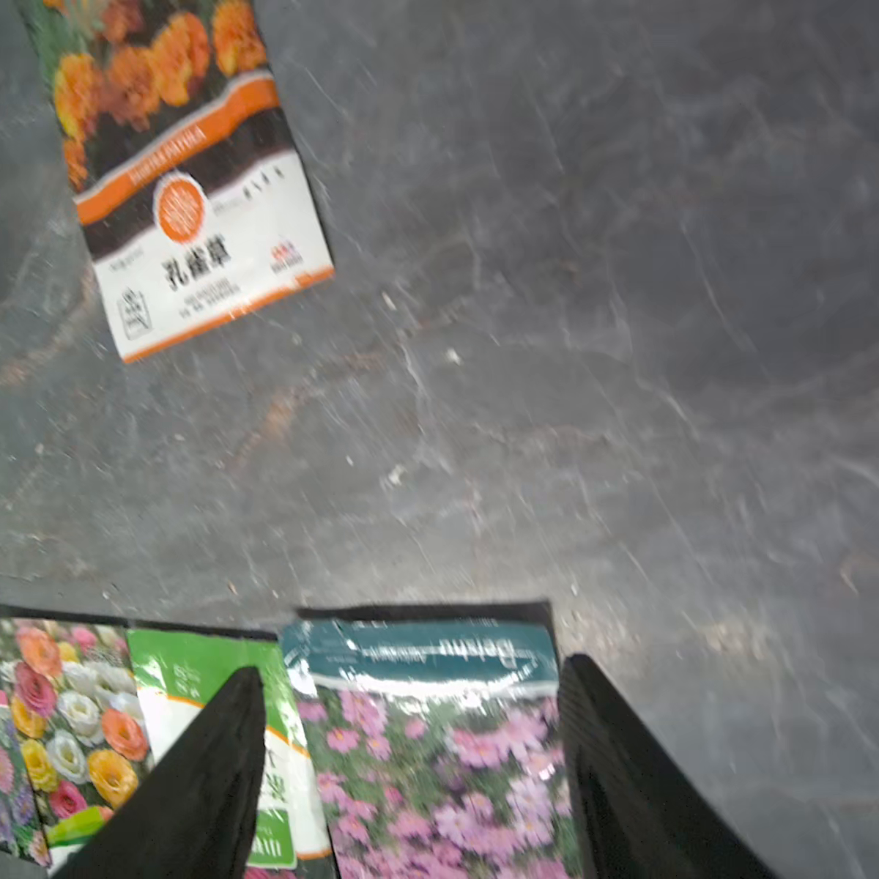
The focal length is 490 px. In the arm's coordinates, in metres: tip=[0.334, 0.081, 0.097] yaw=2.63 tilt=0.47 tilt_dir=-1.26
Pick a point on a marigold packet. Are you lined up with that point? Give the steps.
Marigold packet: pixel (195, 209)
Going straight down, the gripper lands at: (495, 542)
Gap right in the image ≈ -0.119 m
Gap up in the image ≈ 0.114 m
Image right, in the arm's axes = (cos(yaw), sin(yaw)) = (cos(2.63), sin(2.63)) = (-0.872, 0.490)
Image up, in the arm's axes = (-sin(yaw), cos(yaw)) = (-0.490, -0.872)
Move = gap right × image right + gap up × image up = -0.119 × (-0.872, 0.490) + 0.114 × (-0.490, -0.872) = (0.048, -0.158) m
New position = tip + move = (0.334, 0.081) + (0.048, -0.158) = (0.382, -0.077) m
Distance to move = √(0.048² + (-0.158)²) = 0.165 m
Lined up (within 0.02 m)? 0.165 ≥ 0.02, so no
